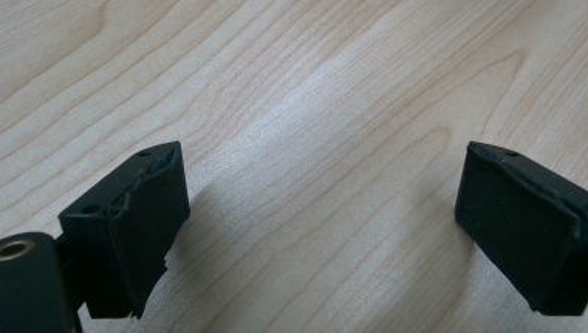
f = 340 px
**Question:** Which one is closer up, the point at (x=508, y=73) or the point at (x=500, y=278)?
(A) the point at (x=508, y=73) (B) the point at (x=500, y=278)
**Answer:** B

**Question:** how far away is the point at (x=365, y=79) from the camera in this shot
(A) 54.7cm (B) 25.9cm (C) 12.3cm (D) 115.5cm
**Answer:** C

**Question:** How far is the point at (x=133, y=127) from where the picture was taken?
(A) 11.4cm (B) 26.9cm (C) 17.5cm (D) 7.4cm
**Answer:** A

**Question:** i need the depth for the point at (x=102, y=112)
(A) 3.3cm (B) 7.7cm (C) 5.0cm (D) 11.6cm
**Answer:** D

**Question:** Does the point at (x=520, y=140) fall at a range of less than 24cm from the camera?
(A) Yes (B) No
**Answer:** A

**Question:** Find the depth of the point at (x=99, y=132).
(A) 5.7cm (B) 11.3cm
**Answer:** B

